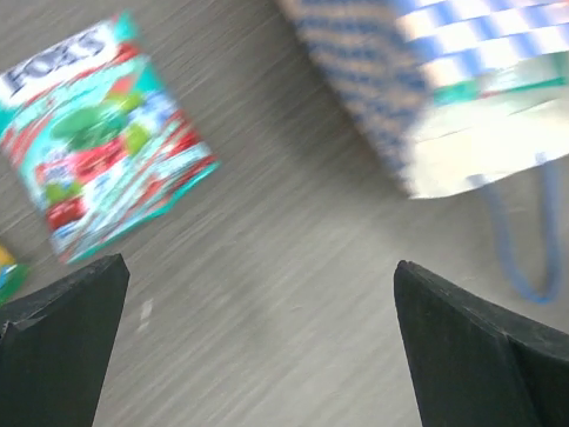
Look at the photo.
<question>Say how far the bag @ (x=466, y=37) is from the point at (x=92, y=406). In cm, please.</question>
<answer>19cm</answer>
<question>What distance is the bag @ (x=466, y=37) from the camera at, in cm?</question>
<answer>19cm</answer>
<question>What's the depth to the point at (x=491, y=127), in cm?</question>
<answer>41cm</answer>
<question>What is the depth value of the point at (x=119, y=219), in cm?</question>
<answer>33cm</answer>
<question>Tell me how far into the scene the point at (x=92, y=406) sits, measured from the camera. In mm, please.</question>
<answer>120mm</answer>
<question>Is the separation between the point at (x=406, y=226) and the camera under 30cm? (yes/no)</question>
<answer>no</answer>
